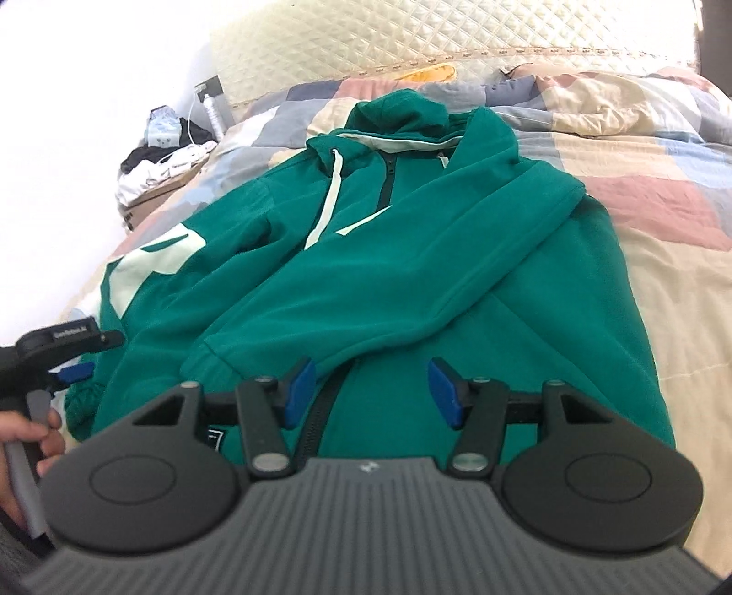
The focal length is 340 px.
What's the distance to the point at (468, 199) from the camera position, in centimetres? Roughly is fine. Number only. 40
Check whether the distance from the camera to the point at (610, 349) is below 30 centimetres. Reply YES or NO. YES
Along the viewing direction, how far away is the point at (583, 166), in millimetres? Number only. 464
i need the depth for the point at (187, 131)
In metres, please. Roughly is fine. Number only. 1.32
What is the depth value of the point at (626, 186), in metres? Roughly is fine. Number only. 0.39
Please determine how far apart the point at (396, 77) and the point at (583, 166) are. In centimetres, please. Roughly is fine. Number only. 73
